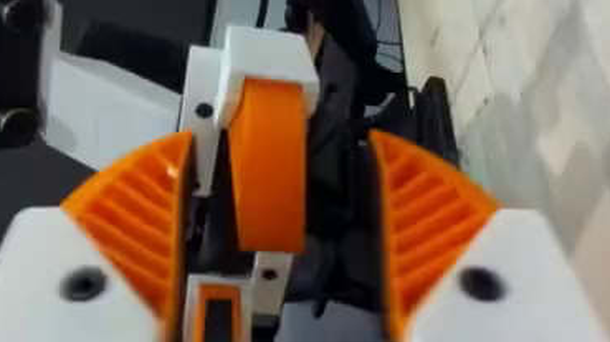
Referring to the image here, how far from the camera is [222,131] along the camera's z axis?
267 millimetres

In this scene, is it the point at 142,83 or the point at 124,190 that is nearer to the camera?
the point at 124,190

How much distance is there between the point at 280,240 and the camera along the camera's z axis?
0.188 meters

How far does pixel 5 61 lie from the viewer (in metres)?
0.311

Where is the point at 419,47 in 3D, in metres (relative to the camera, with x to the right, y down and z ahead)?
(0.106, -0.117, 0.568)

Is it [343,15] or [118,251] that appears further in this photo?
[343,15]

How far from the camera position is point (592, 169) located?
29.9 centimetres

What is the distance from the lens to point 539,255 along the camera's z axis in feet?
0.416

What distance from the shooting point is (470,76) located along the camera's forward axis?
447 mm

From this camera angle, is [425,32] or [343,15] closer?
[425,32]

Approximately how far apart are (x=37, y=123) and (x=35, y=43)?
4.7 cm

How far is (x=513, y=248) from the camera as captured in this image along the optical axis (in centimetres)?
12.8

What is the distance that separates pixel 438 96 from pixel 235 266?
9.63 inches

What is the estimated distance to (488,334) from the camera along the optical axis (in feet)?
0.355

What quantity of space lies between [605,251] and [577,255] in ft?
0.067

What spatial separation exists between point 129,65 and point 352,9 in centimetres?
49.9

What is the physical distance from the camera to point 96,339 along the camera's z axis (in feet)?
0.333

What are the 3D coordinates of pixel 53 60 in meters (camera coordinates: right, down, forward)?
(-0.136, -0.060, 0.316)

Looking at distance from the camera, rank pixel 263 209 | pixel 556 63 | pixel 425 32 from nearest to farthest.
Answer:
pixel 263 209, pixel 556 63, pixel 425 32

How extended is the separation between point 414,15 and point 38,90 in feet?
1.279

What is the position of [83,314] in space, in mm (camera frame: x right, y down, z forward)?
(-39, 25, 106)

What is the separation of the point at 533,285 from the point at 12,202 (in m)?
2.481

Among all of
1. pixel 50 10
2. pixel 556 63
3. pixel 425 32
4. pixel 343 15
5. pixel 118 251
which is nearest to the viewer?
pixel 118 251
